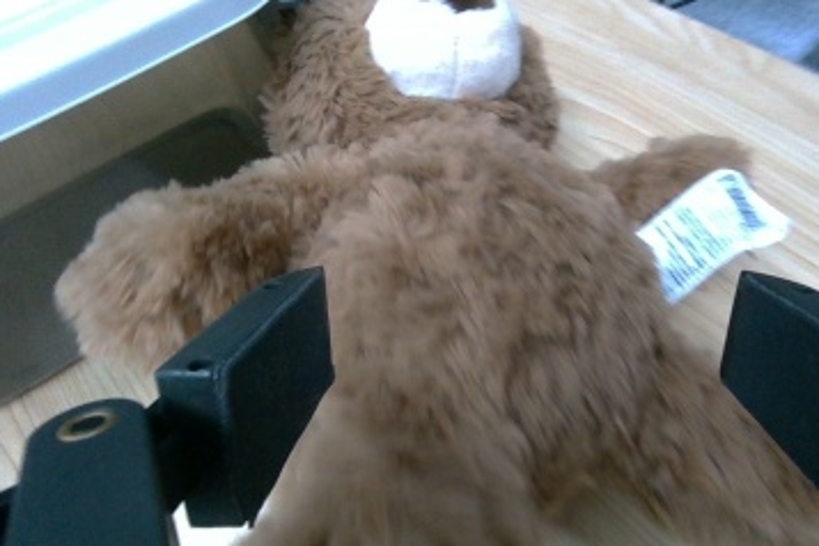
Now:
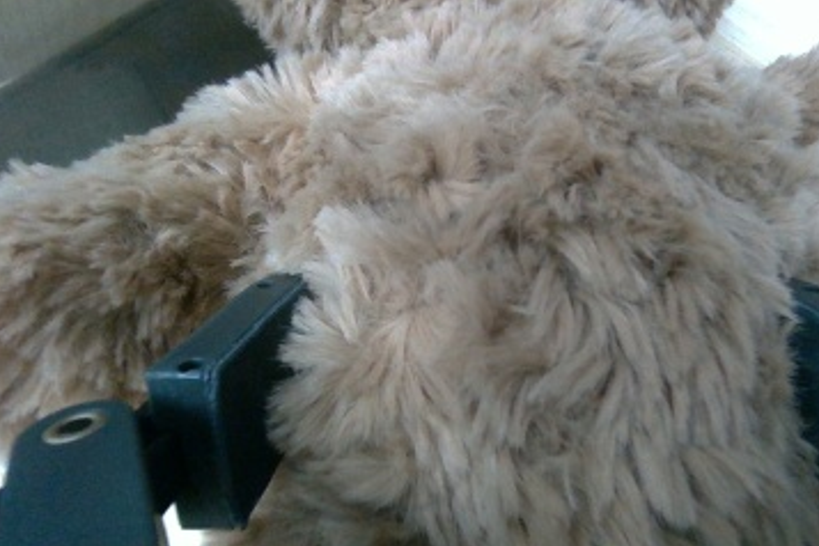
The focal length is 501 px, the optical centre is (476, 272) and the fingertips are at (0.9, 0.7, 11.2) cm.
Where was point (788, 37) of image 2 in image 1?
[587, 162]
